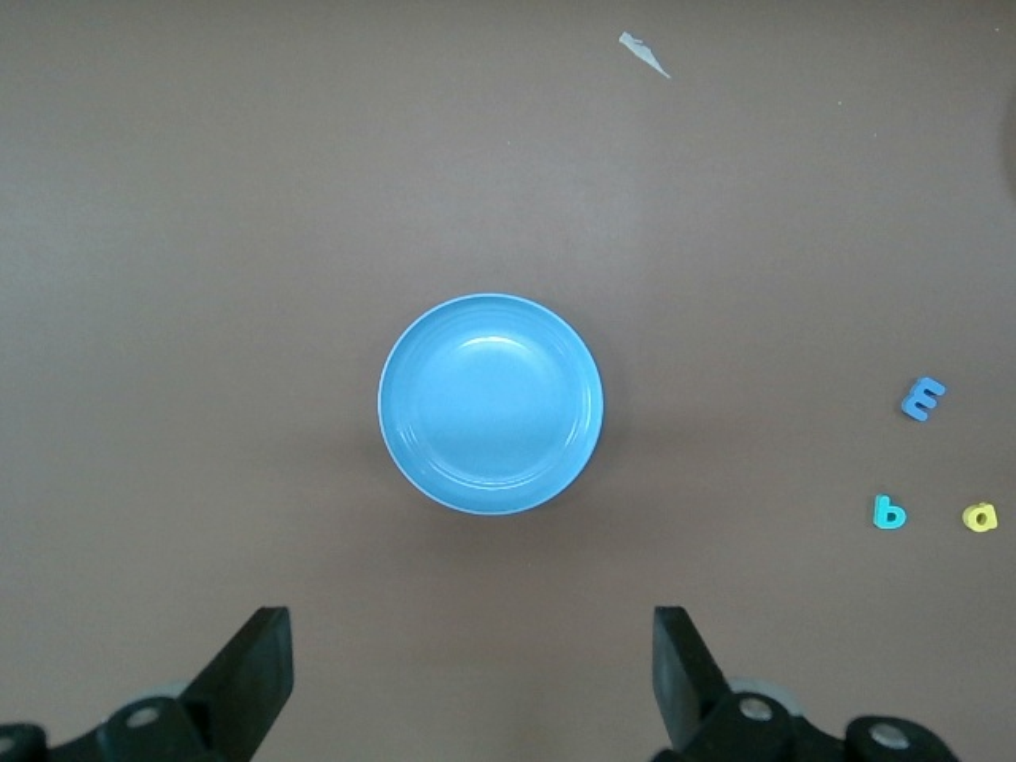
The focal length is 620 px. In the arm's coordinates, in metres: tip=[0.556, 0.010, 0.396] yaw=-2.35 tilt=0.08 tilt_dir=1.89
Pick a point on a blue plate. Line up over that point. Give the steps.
Blue plate: at (492, 392)
Going straight down, the gripper lands at: (518, 385)
Gap right in the picture ≈ -0.023 m
Gap up in the picture ≈ -0.006 m
Picture right, in the arm's axes = (cos(yaw), sin(yaw)) = (cos(-2.35), sin(-2.35)) = (-0.703, -0.711)
Picture up, in the arm's axes = (-sin(yaw), cos(yaw)) = (0.711, -0.703)
Move = gap right * picture right + gap up * picture up = -0.023 * (-0.703, -0.711) + (-0.006) * (0.711, -0.703) = (0.012, 0.021) m
Target = tip + move = (0.556, 0.010) + (0.012, 0.021) = (0.568, 0.031) m
Length of the move = sqrt(0.012^2 + 0.021^2) = 0.024 m
Lined up before moving (within 0.02 m)? 0.024 >= 0.02, so no
